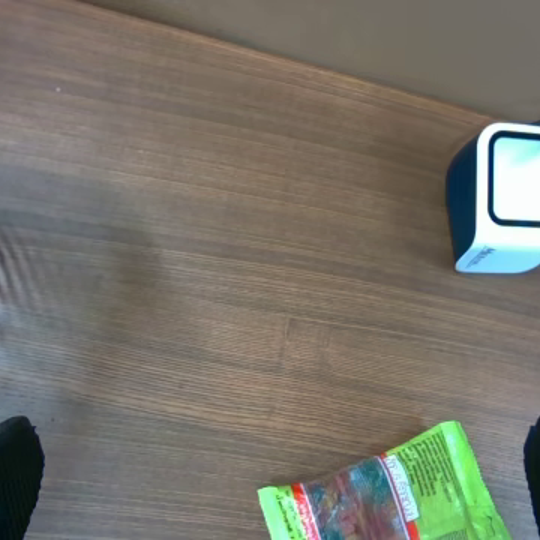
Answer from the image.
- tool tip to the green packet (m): 0.335
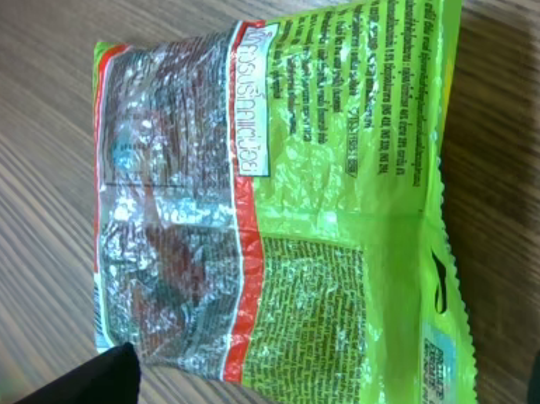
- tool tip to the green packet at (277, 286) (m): 0.052
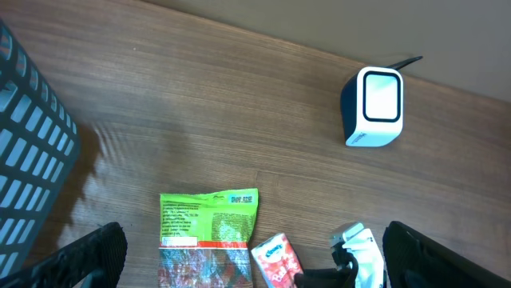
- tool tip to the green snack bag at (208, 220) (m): 0.283
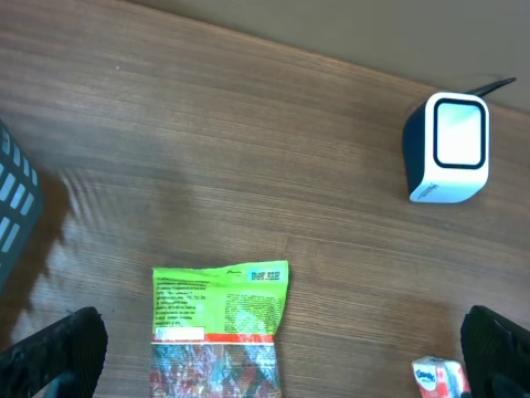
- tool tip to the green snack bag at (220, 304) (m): 0.284
